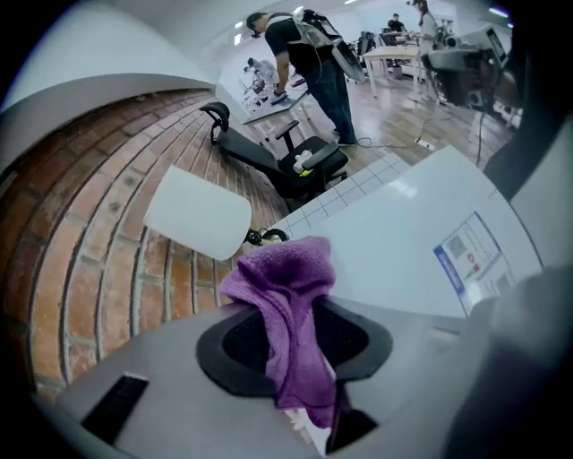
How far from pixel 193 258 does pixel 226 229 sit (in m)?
0.141

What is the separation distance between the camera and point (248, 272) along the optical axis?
3.50 inches

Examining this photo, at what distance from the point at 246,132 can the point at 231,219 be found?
6.816 ft

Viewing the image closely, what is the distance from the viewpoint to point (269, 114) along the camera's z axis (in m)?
1.109

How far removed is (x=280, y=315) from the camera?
86 mm

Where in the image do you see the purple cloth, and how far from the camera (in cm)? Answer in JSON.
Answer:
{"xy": [291, 308], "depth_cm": 9.2}

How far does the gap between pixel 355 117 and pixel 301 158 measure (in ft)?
5.011

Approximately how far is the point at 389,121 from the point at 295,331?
232.9cm

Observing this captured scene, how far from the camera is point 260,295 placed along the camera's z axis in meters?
0.087

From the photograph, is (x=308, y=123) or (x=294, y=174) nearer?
(x=294, y=174)

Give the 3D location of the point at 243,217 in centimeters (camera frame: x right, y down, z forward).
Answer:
(-9.5, -2.2, 27.1)

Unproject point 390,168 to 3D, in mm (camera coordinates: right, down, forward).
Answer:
(336, -199, 366)

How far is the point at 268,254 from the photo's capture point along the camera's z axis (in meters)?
0.093

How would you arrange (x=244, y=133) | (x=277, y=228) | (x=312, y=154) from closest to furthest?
(x=277, y=228), (x=312, y=154), (x=244, y=133)

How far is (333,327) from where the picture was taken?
7.5cm

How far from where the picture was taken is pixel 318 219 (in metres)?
0.438

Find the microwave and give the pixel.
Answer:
[404,241]

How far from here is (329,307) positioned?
3.18 inches

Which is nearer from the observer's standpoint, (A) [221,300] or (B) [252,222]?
(A) [221,300]
